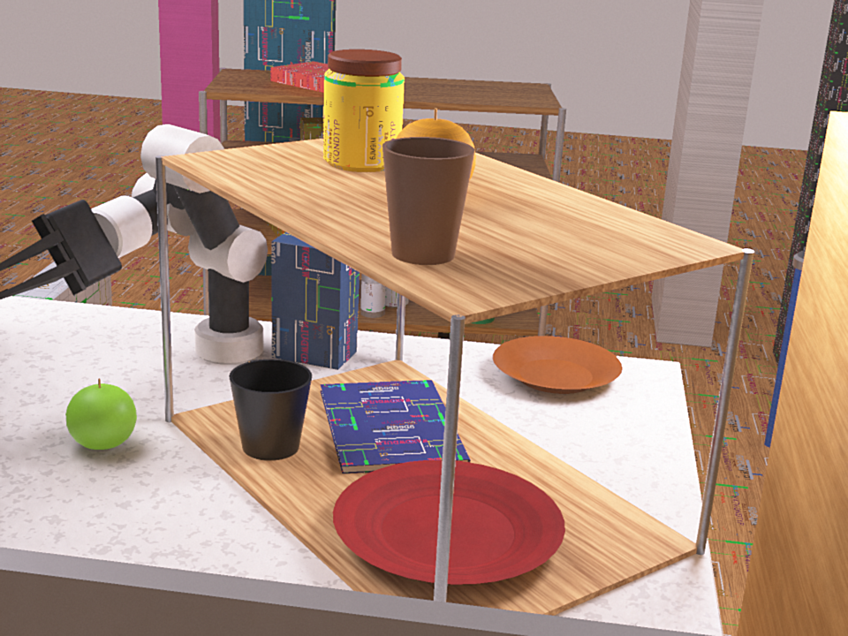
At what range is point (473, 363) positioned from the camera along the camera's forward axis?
4.760 ft

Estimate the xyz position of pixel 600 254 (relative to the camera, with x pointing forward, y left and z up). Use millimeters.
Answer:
(940, -142, 51)

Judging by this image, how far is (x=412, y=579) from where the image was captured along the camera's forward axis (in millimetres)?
1003

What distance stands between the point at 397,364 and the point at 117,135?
4071 millimetres

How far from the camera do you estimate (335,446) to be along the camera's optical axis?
1.217 metres

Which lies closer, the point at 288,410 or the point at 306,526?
the point at 306,526

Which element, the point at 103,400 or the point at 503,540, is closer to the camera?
the point at 503,540

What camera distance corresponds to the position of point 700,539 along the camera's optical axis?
1067 mm

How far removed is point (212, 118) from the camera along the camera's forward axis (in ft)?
13.344

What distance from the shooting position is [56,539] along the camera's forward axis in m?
1.046

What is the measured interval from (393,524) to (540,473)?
18.7 centimetres

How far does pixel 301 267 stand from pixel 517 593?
1.756ft

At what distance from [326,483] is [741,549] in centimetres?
137.4

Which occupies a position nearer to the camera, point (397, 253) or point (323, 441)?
point (397, 253)

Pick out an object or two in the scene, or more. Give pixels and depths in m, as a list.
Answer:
- book [386,423]: 1.254 m
- plate [483,522]: 1.087 m

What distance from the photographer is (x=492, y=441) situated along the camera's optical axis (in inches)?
49.11

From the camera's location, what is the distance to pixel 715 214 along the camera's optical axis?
121.69 inches

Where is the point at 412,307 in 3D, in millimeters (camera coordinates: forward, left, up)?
(2872, 27, 25)
